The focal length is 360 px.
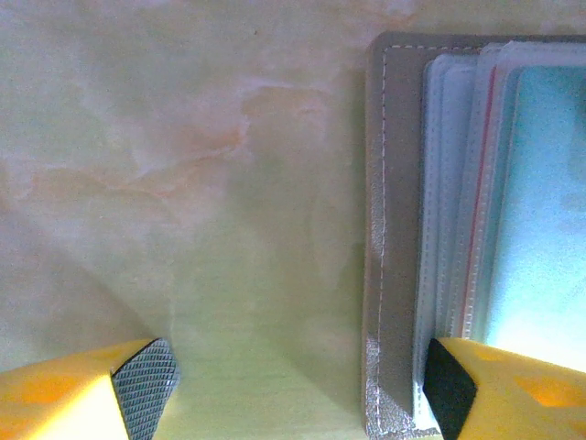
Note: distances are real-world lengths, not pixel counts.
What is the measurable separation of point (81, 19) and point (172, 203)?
1.76 inches

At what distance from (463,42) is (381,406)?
0.318ft

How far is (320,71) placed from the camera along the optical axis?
8.5 centimetres

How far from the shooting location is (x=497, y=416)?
62 mm

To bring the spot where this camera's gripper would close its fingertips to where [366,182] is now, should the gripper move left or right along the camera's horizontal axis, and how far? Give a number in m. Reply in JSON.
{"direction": "right", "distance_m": 0.017}

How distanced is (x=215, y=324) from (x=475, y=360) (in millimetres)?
60

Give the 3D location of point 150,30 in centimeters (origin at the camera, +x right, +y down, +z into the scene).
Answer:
(-3.2, -4.3, 8.0)

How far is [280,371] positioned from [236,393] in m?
0.013

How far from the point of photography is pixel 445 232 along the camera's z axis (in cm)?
9.0

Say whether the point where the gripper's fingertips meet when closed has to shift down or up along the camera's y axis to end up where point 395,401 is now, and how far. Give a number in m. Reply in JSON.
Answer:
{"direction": "down", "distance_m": 0.020}

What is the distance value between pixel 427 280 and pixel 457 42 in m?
0.060

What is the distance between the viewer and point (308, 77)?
0.279 feet

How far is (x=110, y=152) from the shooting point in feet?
0.273

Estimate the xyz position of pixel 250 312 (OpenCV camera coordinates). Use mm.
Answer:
(-11, 23, 92)

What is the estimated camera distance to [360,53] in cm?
8.6

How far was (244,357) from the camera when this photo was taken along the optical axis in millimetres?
93

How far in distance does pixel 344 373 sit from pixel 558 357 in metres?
0.060

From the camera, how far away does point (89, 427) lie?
0.059m

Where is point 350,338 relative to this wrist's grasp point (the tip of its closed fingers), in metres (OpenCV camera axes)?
(0.014, 0.002, 0.000)

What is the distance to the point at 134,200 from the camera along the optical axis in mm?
85

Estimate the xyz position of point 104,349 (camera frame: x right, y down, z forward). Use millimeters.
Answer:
(-43, 29, 81)

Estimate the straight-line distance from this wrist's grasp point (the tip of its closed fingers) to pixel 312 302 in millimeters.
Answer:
10
